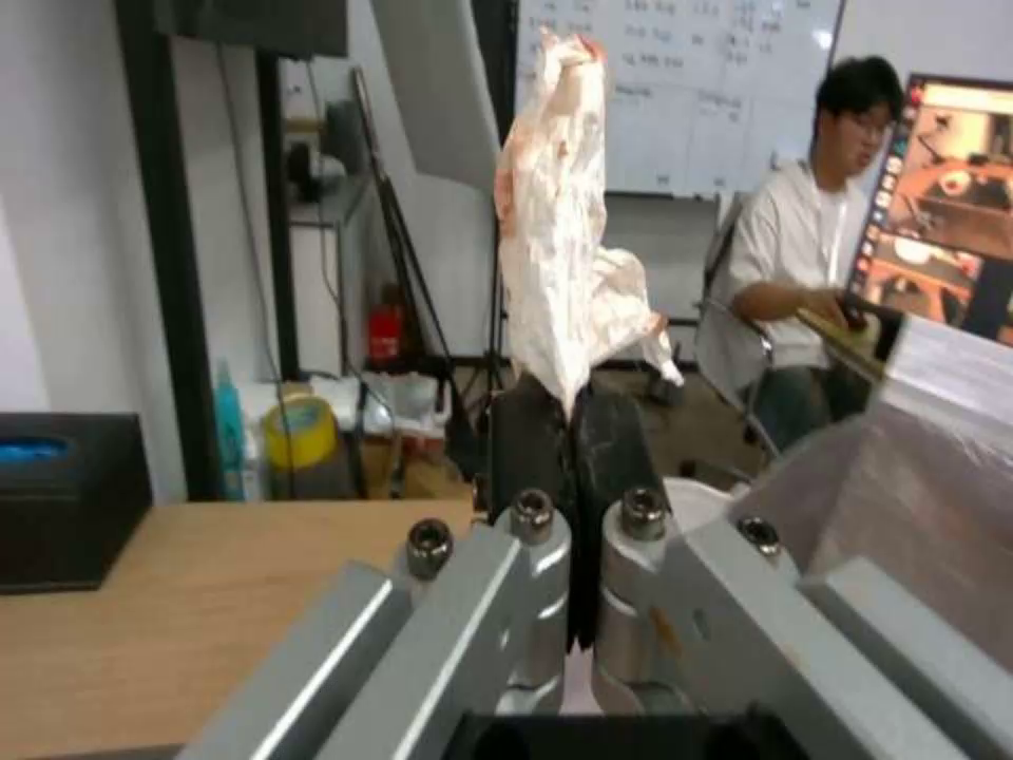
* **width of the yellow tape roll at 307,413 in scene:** 122 mm
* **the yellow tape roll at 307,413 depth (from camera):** 963 mm
